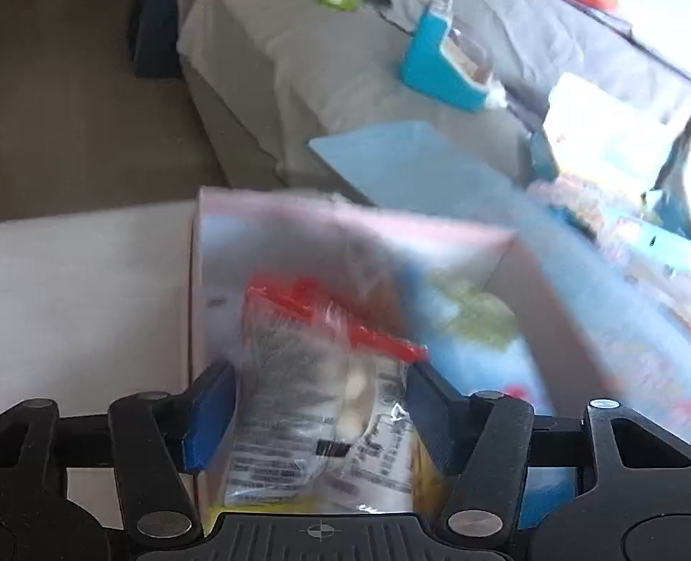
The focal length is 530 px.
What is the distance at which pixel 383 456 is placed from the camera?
0.144 meters

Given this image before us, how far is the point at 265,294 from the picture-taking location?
0.557ft

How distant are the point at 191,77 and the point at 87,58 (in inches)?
22.10

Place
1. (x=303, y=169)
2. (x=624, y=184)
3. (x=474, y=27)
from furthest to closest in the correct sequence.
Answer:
(x=474, y=27) → (x=624, y=184) → (x=303, y=169)

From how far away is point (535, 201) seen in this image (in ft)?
2.290

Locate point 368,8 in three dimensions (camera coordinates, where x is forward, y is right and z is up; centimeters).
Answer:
(143.3, 7.8, 81.4)

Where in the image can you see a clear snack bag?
[318, 400]

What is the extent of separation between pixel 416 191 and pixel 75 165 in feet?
3.113

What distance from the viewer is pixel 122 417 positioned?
0.089m

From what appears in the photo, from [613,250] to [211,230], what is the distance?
1.930ft

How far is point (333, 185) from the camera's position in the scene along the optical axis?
27.36 inches

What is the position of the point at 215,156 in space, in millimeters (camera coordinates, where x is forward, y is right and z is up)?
(1411, -362, 344)

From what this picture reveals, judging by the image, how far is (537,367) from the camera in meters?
0.293

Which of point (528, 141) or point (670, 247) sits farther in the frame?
point (528, 141)

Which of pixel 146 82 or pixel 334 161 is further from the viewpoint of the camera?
pixel 146 82

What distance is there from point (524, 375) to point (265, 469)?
0.131 metres

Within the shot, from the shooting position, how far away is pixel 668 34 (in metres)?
1.026

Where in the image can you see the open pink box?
(205, 287)

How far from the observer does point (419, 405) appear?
12.8 centimetres
